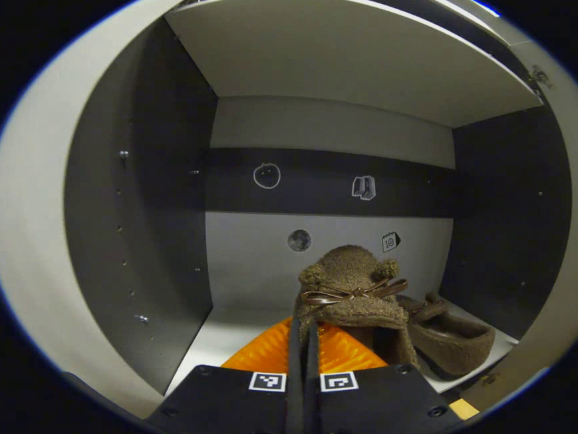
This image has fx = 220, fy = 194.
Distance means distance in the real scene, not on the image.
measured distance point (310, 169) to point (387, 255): 0.228 meters
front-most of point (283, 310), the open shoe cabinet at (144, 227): the open shoe cabinet at (144, 227)
